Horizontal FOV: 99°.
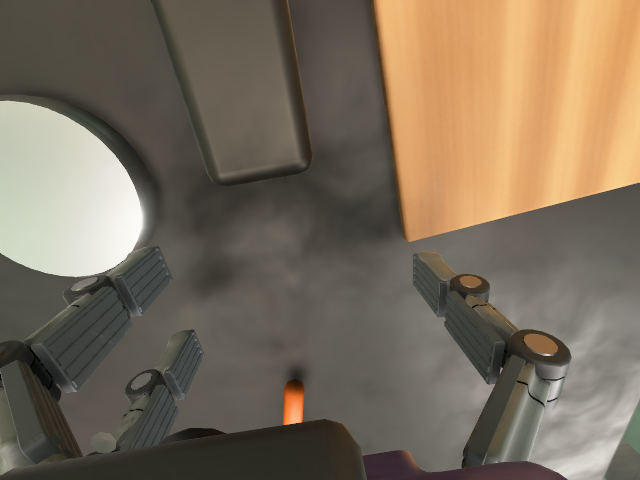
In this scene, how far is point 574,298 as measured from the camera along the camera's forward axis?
0.705 ft

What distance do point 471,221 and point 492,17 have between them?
104mm

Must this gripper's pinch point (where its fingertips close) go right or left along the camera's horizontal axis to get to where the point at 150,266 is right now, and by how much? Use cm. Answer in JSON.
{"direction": "left", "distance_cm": 6.8}

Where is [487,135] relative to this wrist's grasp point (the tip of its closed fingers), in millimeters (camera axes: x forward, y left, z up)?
(-1, -105, 84)

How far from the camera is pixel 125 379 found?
0.709 ft

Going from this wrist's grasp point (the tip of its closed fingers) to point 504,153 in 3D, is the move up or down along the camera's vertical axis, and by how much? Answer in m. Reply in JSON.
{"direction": "up", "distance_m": 0.076}

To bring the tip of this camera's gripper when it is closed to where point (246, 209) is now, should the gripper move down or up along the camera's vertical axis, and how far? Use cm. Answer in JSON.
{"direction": "up", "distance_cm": 4.5}

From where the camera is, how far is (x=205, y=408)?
0.236 m

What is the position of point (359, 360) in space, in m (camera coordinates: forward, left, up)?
(0.226, -0.033, -0.100)

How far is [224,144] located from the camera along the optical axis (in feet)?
0.378

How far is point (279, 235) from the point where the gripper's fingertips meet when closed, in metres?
0.041

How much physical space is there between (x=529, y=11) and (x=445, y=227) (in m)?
0.111

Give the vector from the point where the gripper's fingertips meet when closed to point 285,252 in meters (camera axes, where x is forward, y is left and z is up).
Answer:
(0.030, 0.011, 0.018)

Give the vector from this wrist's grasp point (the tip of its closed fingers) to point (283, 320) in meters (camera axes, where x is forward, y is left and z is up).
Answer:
(0.052, 0.015, -0.034)

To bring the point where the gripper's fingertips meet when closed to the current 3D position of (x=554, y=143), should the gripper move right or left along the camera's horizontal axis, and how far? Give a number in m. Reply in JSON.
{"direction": "right", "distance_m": 0.146}

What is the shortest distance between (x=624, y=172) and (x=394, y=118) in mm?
149

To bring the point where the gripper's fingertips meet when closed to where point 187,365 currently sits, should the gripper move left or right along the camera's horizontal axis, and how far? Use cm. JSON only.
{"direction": "left", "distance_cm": 5.9}

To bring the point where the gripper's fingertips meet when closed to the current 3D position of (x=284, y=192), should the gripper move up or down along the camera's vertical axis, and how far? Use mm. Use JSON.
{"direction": "up", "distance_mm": 55}

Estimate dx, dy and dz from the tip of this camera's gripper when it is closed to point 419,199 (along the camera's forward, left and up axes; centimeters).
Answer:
(1.1, -7.1, 5.1)

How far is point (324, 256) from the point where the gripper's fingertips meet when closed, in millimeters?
39
